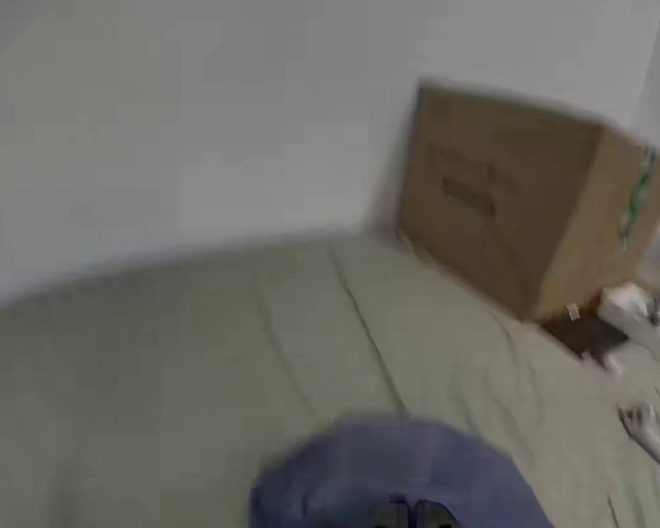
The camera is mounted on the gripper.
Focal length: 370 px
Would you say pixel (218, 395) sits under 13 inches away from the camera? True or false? False.
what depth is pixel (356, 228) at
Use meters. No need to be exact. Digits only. 1.17
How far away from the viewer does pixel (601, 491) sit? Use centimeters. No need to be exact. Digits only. 35
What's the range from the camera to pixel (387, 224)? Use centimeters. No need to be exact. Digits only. 122
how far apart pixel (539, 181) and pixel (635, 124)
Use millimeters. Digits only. 1601
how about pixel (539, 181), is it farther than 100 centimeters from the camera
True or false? False.
